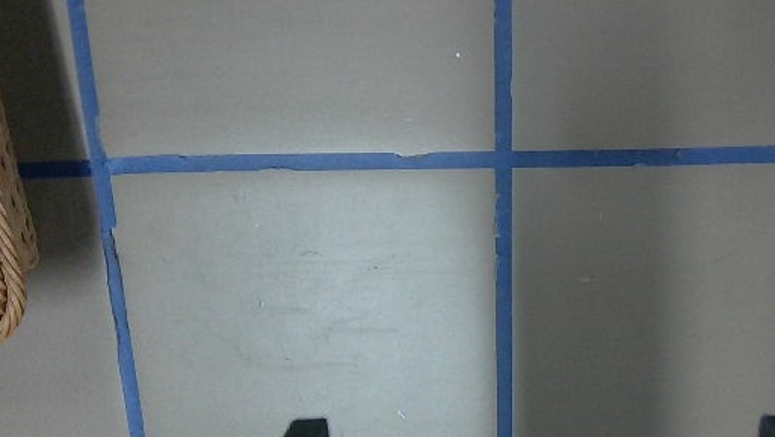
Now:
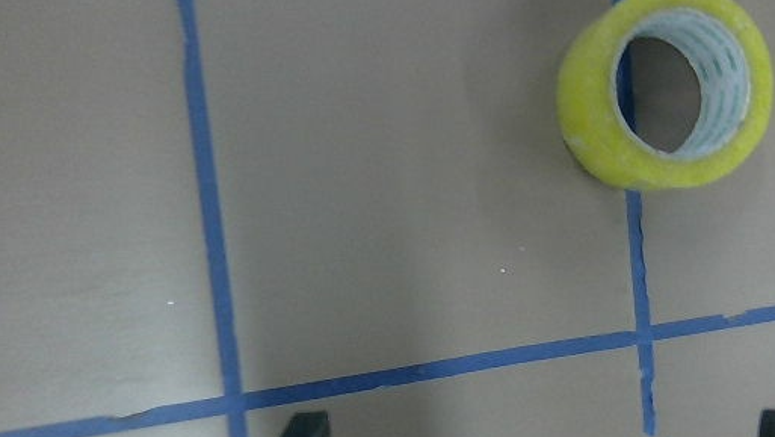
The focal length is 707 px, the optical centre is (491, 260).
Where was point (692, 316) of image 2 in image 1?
out of view
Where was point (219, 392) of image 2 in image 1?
[491, 147]
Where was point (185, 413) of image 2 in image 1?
[459, 162]
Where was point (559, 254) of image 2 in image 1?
out of view
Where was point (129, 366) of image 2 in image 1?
[417, 111]
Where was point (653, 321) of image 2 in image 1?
out of view
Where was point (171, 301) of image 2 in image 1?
[460, 55]
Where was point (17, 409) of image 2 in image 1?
[324, 136]
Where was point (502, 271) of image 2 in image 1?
out of view
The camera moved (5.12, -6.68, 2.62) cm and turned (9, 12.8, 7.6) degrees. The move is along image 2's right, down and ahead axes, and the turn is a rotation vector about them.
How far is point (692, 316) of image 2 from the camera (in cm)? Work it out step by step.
In image 1: out of view, so can't triangulate
Depth ≈ 44.5 cm
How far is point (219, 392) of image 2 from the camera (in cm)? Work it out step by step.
In image 1: (491, 147)
Lens distortion: small
With the camera's turn undone = (491, 147) rotated by (-9, -12.8, -7.6) degrees = (324, 269)
Shift in y = 269 - 392 = -123 px
Pixels from centre = 269 - 260 = 9 px
Depth = (focal length · move down - pixels from centre · move ahead) / shift = (707 · (-6.68) - 9 · 2.62) / (-123) = (-4722.76 - 23.58) / (-123) = -4746.34 / (-123) = 38.6 cm
